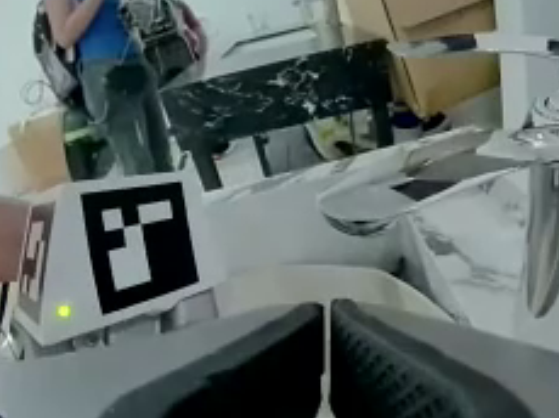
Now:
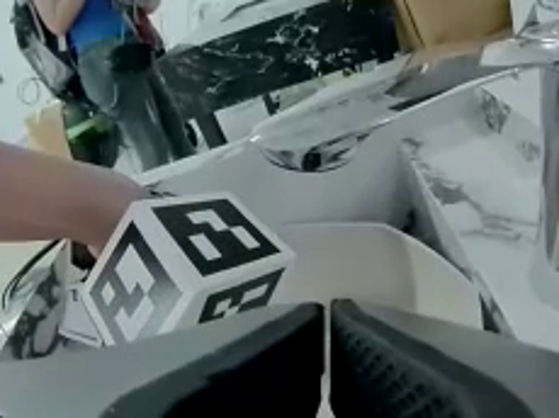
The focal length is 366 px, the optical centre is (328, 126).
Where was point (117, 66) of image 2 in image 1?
[112, 84]
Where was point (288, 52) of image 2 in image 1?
[287, 94]
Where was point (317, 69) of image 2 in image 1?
[313, 113]
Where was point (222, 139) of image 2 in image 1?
[218, 181]
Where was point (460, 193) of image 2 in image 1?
[451, 245]
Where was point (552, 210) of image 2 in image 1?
[533, 267]
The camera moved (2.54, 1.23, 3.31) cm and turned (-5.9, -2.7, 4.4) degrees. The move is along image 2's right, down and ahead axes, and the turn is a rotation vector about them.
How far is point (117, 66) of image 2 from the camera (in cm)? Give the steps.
Match in image 1: (112, 84)
Lens distortion: too large to triangulate
Estimated depth ≈ 130.0 cm
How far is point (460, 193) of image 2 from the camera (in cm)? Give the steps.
Match in image 1: (451, 245)
Lens distortion: too large to triangulate
Estimated depth ≈ 26.3 cm
